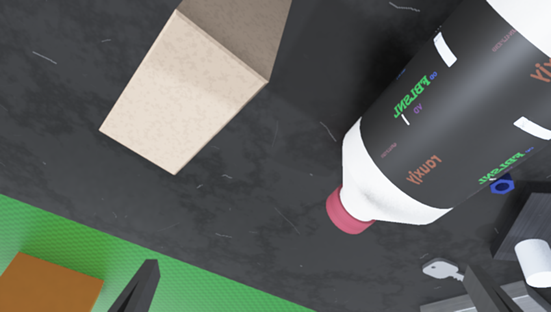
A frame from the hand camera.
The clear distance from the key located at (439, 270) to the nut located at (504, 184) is 94 mm.
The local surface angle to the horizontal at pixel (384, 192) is 26 deg.
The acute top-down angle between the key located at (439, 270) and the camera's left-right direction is 25 deg.
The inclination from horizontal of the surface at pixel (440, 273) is 0 deg.
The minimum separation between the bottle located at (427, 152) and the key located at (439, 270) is 115 mm.
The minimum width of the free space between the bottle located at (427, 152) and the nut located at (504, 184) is 48 mm.
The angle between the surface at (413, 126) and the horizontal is 50 deg.
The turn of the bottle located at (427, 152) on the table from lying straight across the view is 64 deg.
